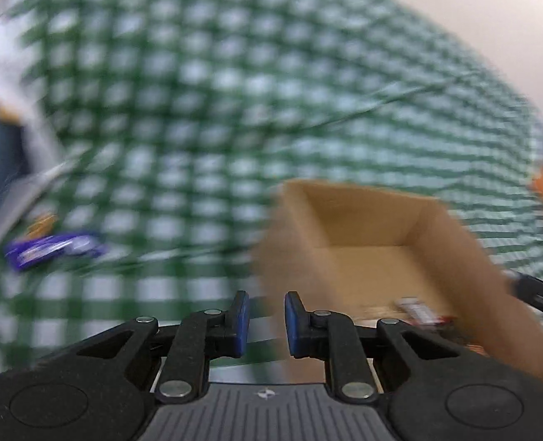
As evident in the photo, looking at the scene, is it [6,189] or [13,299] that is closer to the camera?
[13,299]

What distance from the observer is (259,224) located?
45.0cm

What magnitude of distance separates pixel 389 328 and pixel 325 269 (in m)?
0.148

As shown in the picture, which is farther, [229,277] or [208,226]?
[208,226]

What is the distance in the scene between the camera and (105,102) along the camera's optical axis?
1.389 ft

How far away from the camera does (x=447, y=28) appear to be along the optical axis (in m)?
0.703

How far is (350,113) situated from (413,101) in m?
0.190

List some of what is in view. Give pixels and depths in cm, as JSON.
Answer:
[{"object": "box", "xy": [381, 246], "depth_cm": 46.3}, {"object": "purple snack packet", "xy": [56, 250], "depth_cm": 27.5}]

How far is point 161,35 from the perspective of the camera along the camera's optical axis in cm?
39.2

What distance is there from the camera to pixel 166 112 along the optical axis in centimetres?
47.2

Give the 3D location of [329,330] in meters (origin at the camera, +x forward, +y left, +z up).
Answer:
(0.090, -0.018, -0.033)

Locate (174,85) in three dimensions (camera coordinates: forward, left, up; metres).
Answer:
(0.442, 0.153, 0.214)

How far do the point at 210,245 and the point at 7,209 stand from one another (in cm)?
27.0

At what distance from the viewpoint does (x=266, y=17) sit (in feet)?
1.528

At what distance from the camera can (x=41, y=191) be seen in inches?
13.47

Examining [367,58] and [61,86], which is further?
[367,58]

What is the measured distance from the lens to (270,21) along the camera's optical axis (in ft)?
1.547

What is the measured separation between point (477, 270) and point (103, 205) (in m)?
0.522
